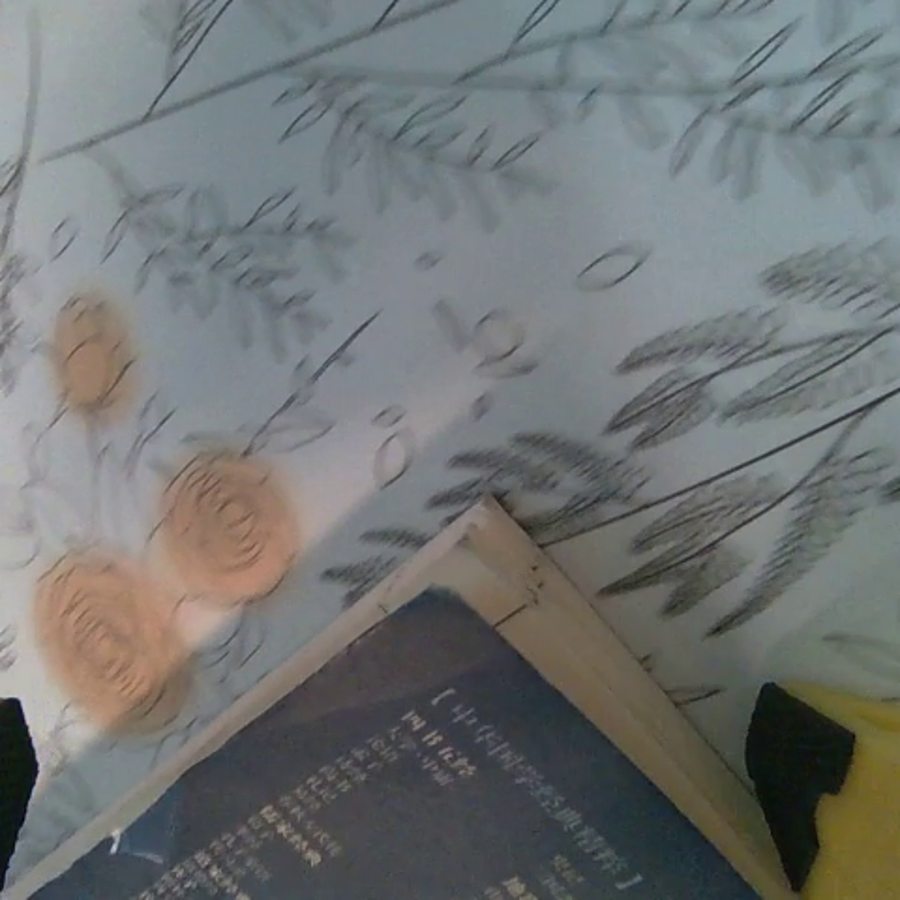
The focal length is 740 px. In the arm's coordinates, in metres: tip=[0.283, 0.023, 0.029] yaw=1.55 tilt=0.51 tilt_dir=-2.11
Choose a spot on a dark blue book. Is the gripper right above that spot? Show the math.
Dark blue book: pixel (469, 790)
Where the gripper would land: (392, 725)
Error right in the image ~ 0.009 m
Error up in the image ~ -0.008 m
Image right, in the arm's axes = (cos(yaw), sin(yaw)) = (cos(1.55), sin(1.55)) = (0.021, 1.000)
Image up, in the arm's axes = (-sin(yaw), cos(yaw)) = (-1.000, 0.021)
Move = error right * image right + error up * image up = 0.009 * (0.021, 1.000) + (-0.008) * (-1.000, 0.021) = (0.008, 0.009) m
New position = tip + move = (0.283, 0.023) + (0.008, 0.009) = (0.291, 0.032) m
Distance to move = sqrt(0.008**2 + 0.009**2) = 0.012 m
Lined up (within 0.02 m)? 0.012 < 0.02, so yes
